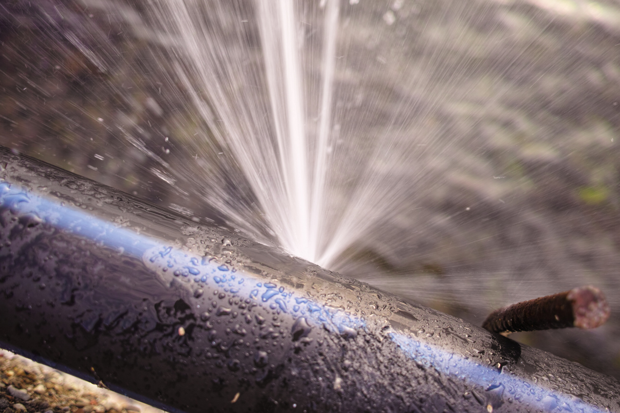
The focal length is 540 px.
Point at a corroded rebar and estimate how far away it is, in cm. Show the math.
Location: (552, 312)
Opposite edges: (482, 324), (606, 304)
Size in the image = sqrt((606 - 482)^2 + (324 - 304)^2) = 126 px
True size: about 4.2 cm
Depth = focal length * true size / size in the image = 540 * 4.2 / 126 = 18.0 cm
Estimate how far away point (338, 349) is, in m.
0.201
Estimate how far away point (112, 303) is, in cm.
19.2
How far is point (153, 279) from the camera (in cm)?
19.7
